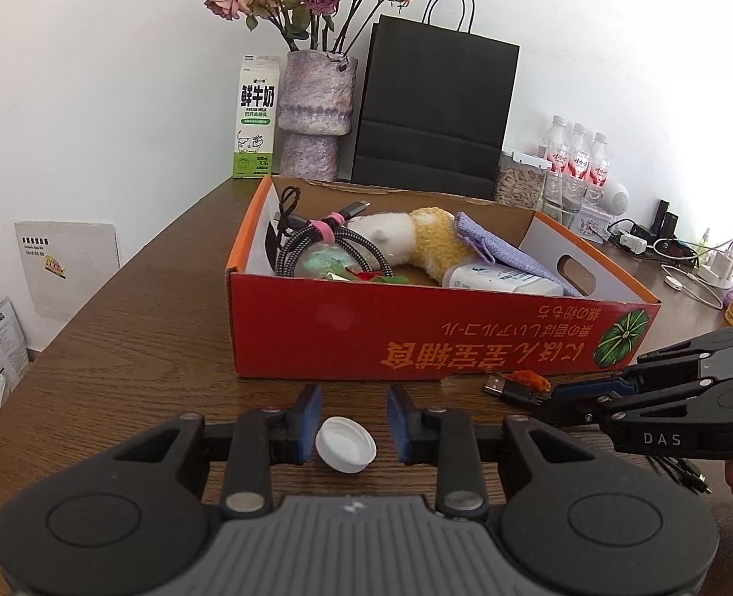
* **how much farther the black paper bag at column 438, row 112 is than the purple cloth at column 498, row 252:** 11.4 inches
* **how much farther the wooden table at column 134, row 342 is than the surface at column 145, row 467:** 6.4 inches
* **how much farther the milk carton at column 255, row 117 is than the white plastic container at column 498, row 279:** 12.2 inches
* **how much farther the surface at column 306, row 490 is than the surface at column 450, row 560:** 4.5 inches
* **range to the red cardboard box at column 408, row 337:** 8.2 inches
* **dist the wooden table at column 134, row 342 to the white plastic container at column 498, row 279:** 10.6 inches
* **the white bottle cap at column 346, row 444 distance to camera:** 6.7 inches
